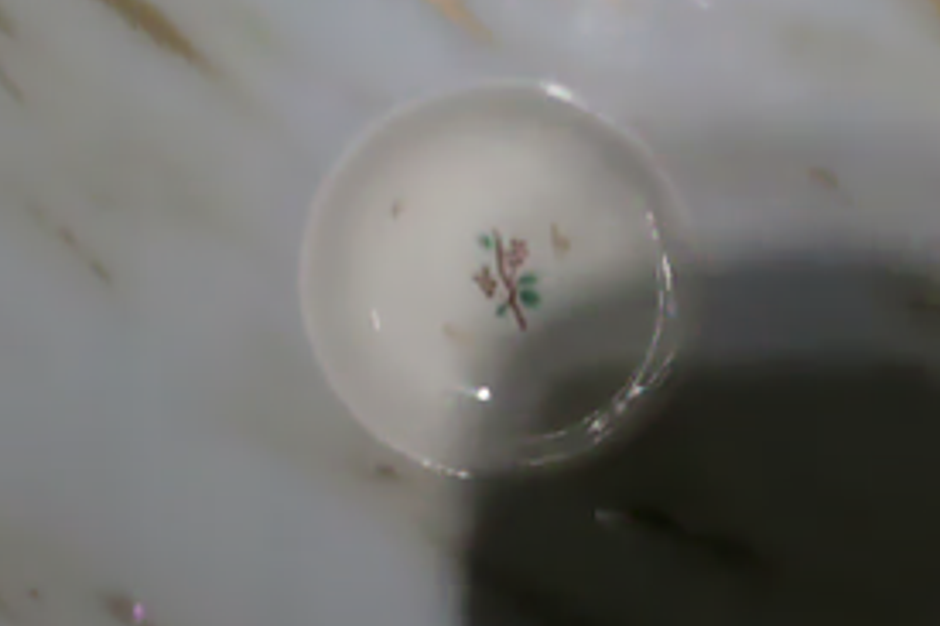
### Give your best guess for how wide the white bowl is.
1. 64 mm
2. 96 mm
2.

